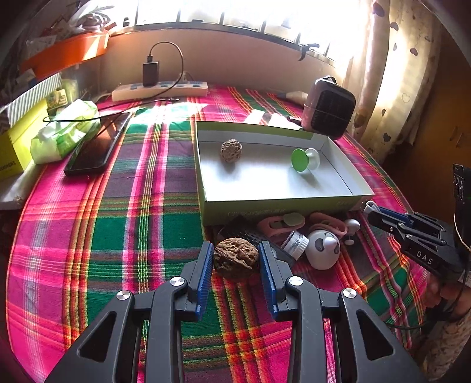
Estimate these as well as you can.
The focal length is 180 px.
**Drawing a vertical divider line midway between the phone and the panda toy, which side of it is the panda toy on, left or right?**
Right.

**A curtain is raised over the photo from its bottom edge. Which of the walnut or the panda toy gets covered first?**
The panda toy.

**If you nudge a selection box from the panda toy to the walnut on this image using arrow keys, do you press right or left?**
Left.

**Looking at the front of a transparency of this image, is the walnut on the left or right of the phone?**
Right.

